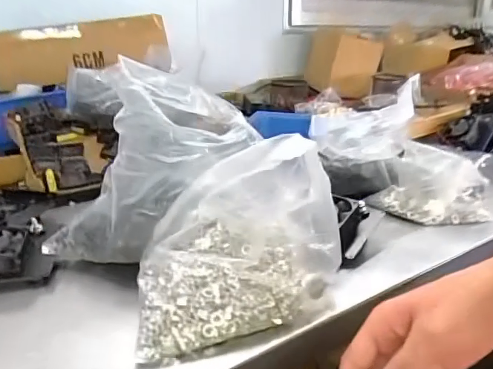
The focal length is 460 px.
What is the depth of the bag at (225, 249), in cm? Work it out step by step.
Edges: (311, 140), (137, 364)
Actual span ≈ 24.3 cm
Apparent span = √((311 - 137)² + (364 - 140)²) = 284 px
Depth = focal length · actual span / apparent span = 460 · 24.3 / 284 = 39.4 cm
